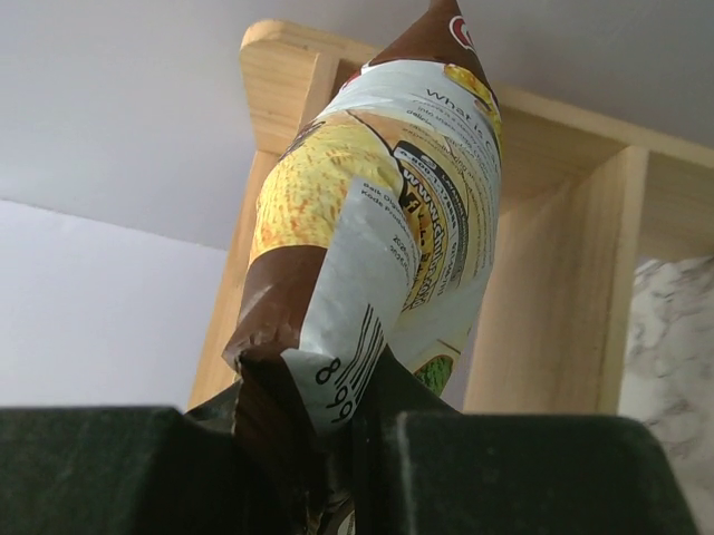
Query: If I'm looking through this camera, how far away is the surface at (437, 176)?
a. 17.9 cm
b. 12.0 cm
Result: b
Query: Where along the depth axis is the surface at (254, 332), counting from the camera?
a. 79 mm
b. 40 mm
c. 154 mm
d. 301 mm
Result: a
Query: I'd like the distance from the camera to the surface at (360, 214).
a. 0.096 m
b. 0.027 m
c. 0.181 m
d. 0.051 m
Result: a
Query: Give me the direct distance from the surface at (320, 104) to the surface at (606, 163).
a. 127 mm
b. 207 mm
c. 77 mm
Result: b
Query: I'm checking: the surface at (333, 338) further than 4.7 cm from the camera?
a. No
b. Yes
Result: b
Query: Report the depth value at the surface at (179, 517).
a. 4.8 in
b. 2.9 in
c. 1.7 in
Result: c
